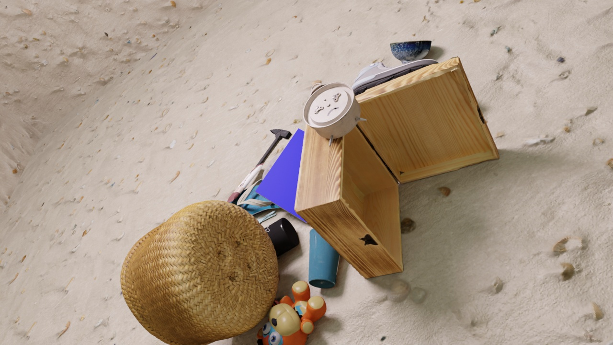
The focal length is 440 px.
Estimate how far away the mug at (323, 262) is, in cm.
98.1
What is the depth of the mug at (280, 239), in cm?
110.9
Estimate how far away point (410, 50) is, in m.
1.22
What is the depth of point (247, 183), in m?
1.31
